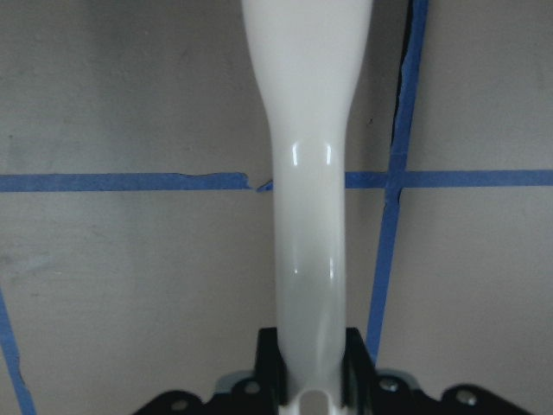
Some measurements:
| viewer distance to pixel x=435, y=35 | 19.8 cm. |
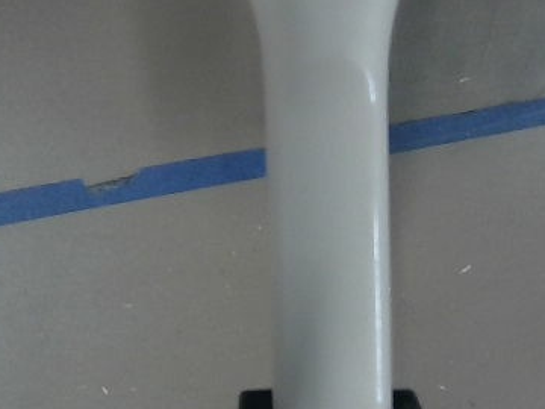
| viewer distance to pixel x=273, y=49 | 13.1 cm. |
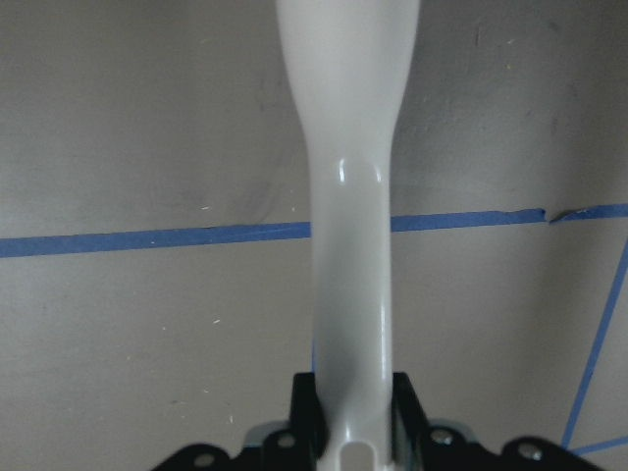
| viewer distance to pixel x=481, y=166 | 27.7 cm. |
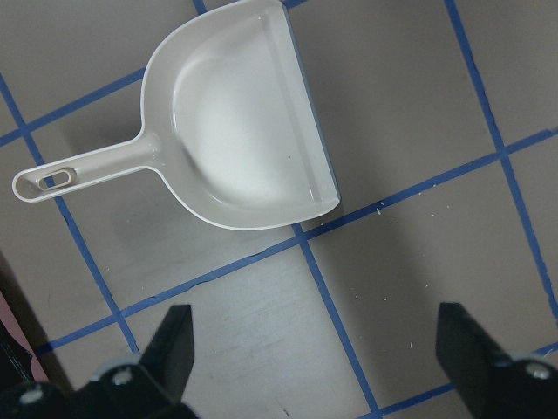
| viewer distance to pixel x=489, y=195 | 45.0 cm. |
